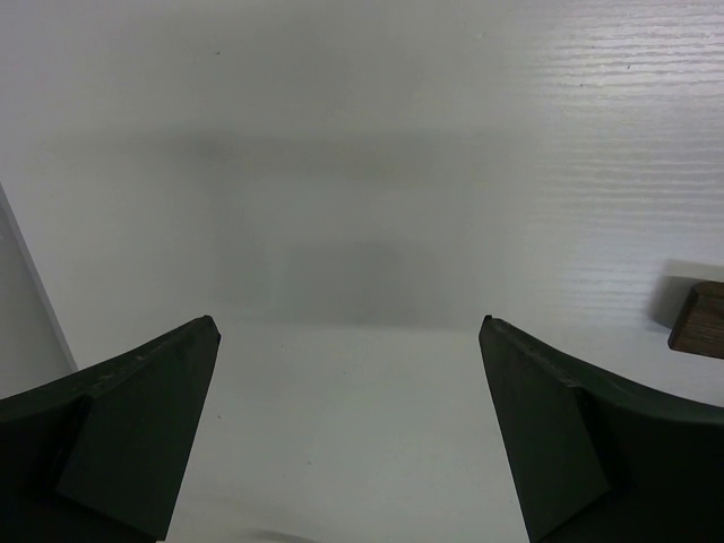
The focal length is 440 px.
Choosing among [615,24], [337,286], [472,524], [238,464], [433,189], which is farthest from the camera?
[238,464]

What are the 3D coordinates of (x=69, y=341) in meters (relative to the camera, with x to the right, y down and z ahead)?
(-0.208, 0.048, 0.308)

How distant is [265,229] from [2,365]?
0.933ft

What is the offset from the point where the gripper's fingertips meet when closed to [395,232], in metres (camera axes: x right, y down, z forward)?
(0.021, -0.038, 0.071)

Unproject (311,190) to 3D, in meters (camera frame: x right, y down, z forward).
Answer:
(-0.027, -0.040, 0.220)

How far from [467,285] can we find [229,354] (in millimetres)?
155

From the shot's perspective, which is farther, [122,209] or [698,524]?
[122,209]

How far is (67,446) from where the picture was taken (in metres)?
0.075

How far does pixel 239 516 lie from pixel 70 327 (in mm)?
193

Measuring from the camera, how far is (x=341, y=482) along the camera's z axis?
1.005 feet

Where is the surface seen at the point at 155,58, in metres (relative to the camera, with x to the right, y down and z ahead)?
(-0.101, -0.102, 0.210)

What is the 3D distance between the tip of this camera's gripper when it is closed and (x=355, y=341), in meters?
0.106

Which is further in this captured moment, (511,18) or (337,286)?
(337,286)

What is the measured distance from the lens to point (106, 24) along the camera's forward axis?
0.684ft

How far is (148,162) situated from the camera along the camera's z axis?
234mm

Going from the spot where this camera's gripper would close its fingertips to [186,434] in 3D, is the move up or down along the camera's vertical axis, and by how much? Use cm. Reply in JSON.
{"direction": "down", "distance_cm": 2.7}

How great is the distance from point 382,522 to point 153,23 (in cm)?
33.2

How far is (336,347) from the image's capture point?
258mm

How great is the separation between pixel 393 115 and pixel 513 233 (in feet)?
0.253

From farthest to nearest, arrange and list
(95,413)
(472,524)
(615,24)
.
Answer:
(472,524) → (615,24) → (95,413)

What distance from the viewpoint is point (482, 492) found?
11.04 inches

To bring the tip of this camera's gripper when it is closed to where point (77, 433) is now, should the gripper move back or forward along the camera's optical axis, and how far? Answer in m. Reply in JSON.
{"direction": "back", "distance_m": 0.072}

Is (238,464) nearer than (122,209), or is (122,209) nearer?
(122,209)

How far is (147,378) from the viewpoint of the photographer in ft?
0.336

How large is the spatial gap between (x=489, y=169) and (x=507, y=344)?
0.335ft

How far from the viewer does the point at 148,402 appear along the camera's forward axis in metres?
0.102

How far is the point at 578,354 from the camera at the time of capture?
225 mm
